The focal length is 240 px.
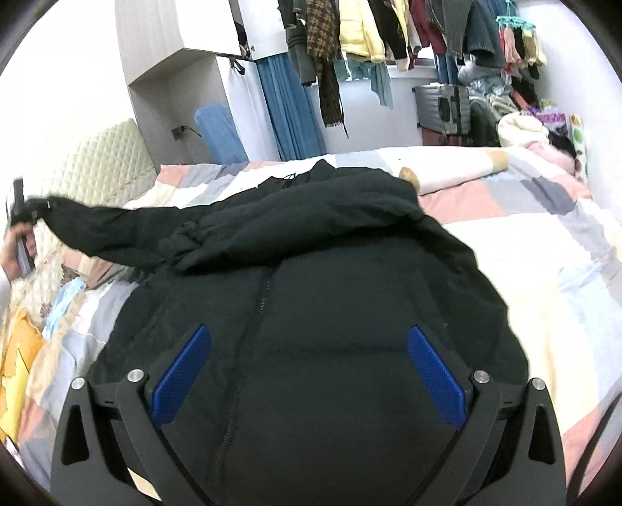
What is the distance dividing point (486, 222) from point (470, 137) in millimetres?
1594

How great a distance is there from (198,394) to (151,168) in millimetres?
1374

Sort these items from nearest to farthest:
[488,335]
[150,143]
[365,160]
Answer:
[488,335], [365,160], [150,143]

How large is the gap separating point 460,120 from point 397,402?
1938mm

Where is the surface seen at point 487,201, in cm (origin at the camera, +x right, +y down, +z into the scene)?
(41.1, -12.6, 42.3)

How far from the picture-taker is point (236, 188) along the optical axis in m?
0.793

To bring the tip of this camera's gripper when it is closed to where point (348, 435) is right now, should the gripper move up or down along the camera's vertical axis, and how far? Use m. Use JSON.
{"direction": "down", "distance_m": 0.085}

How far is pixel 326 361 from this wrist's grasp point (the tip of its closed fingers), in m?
0.084

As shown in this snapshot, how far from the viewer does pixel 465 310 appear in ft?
0.672

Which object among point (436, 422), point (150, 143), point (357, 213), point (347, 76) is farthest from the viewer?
point (347, 76)

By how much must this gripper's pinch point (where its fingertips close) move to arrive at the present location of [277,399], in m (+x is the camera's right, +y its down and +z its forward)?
(-0.025, 0.076, 0.035)

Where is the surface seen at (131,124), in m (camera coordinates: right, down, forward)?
(-0.988, -0.740, 0.909)

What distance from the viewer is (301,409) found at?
0.500ft

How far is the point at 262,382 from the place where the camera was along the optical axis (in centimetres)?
18.2

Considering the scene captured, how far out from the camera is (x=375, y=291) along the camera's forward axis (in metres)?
0.253

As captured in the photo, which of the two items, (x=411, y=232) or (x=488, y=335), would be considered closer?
(x=488, y=335)

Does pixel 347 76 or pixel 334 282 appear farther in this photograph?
pixel 347 76

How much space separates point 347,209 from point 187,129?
5.189 feet

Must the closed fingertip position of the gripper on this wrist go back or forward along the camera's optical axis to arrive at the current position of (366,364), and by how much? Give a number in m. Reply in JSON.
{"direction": "forward", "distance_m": 0.050}

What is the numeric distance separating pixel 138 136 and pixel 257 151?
0.916 meters

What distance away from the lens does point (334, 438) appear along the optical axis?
0.127m

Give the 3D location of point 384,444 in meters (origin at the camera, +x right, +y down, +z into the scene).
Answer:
(0.051, 0.125, 0.117)

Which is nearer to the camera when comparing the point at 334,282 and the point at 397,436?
the point at 397,436

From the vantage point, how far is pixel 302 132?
199.4cm

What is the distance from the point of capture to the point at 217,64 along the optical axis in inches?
41.05

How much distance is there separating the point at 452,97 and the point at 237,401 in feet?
6.498

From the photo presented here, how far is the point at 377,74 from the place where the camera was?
1.271 metres
